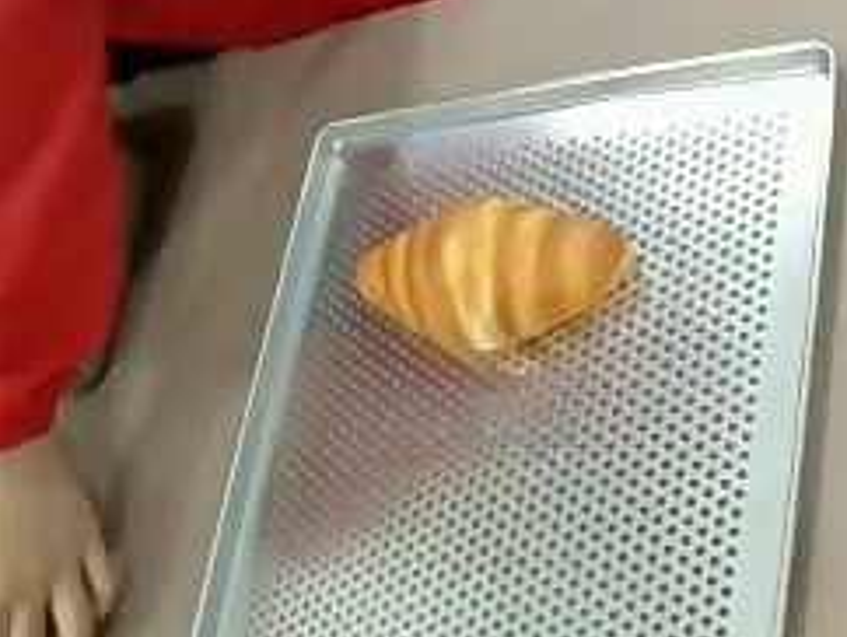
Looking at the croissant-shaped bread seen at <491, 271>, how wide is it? About 6.7 centimeters.
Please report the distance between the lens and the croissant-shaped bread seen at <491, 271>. About 56.3 centimeters.
